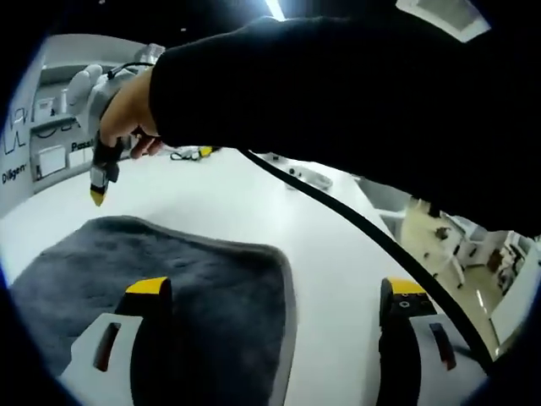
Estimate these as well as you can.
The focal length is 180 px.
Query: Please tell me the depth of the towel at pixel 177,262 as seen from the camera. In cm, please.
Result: Around 15.1cm
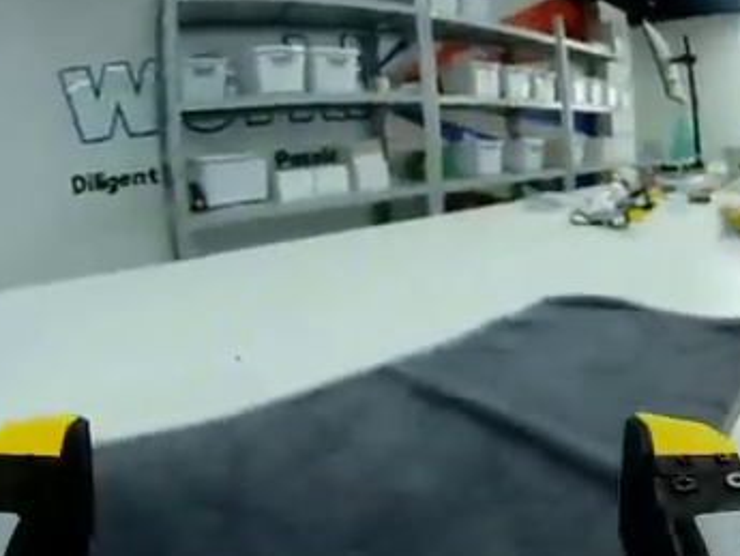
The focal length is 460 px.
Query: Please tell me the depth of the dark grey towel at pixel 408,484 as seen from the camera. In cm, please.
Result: Around 29.5cm
